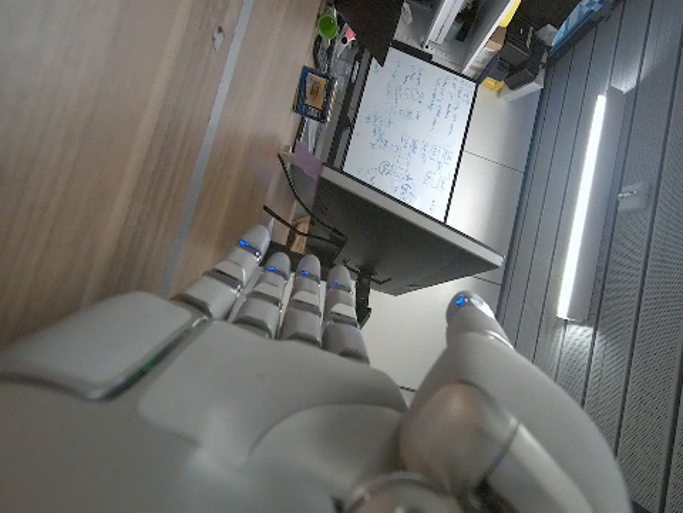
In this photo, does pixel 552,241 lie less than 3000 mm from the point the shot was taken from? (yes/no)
yes

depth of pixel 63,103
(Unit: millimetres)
Estimated at 134 mm.

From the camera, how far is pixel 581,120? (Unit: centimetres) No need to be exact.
Roughly 197 cm.

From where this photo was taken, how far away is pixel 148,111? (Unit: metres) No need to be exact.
Close to 0.19 m.

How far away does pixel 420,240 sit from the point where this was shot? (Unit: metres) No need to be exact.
Roughly 0.59 m from the viewpoint.

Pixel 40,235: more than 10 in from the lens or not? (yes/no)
no

